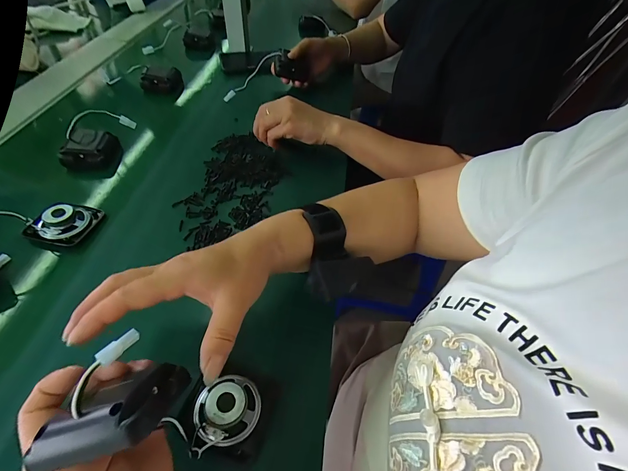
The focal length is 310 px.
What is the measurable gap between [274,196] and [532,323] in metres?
0.340

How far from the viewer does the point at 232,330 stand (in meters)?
0.222

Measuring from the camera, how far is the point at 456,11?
43.0cm

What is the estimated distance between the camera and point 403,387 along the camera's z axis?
236 mm

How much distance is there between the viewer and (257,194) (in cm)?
44.6

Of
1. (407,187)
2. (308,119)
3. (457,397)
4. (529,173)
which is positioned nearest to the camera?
(457,397)

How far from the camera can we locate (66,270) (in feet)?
1.209

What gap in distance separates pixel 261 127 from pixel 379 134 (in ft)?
0.597

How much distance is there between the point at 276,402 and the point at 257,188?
32.5cm

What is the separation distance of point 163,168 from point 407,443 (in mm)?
764

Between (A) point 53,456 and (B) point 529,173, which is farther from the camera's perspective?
(B) point 529,173

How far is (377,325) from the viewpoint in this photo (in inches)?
19.82

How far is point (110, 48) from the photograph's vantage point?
2.514ft

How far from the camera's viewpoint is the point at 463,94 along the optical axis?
615mm

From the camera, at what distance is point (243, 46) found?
0.751 meters

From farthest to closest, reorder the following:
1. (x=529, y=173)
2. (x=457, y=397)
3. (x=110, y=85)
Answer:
(x=110, y=85)
(x=529, y=173)
(x=457, y=397)

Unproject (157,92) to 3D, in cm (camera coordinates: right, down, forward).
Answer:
(-31.8, -29.0, 63.2)

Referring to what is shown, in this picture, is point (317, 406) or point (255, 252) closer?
point (255, 252)

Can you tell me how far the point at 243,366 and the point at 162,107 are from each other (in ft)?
1.788

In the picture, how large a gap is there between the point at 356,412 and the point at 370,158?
1.141ft

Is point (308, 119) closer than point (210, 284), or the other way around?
point (210, 284)

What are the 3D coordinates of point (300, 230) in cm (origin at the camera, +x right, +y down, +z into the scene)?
(-1.2, -0.4, 27.8)

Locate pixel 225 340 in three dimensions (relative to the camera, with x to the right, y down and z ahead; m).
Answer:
(-0.061, 0.073, 0.217)
